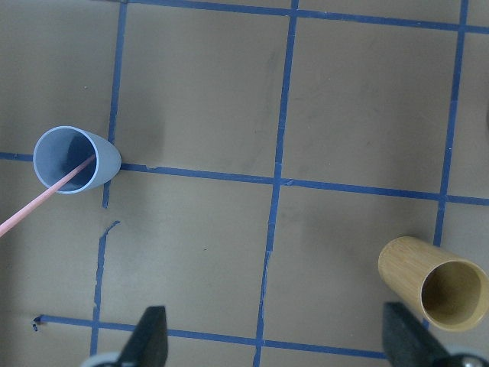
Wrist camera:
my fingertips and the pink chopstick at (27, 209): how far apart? 32.8 centimeters
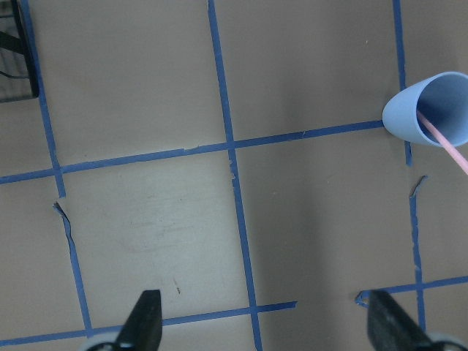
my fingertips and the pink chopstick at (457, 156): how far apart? 29.5 centimeters
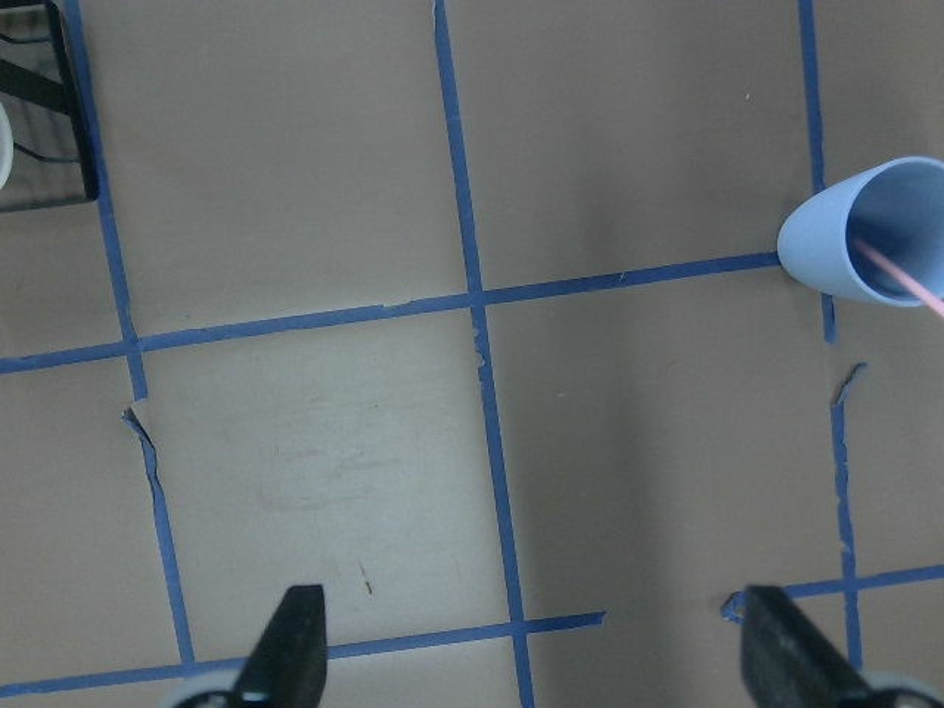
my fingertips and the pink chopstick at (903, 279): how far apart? 35.6 centimeters
